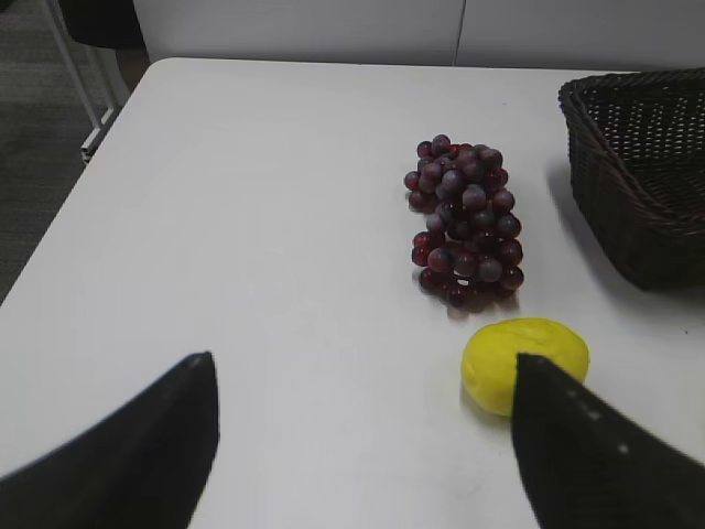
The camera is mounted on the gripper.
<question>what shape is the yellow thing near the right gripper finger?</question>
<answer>It's a rounded oval, a bit like an egg.</answer>
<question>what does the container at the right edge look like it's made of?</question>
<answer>dark woven wicker or a similar weave</answer>
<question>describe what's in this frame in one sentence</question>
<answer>A bunch of dark red grapes, a yellow rounded object and part of a dark woven basket sit on a white table, with two dark blurry gripper fingers at the bottom.</answer>
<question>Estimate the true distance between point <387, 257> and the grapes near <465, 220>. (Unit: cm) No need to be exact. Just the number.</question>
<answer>7</answer>
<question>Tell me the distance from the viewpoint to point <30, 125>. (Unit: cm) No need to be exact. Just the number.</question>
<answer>179</answer>
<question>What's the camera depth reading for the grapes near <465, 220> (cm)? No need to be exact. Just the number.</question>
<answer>45</answer>
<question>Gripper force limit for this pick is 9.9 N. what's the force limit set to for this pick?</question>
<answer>9.9 N</answer>
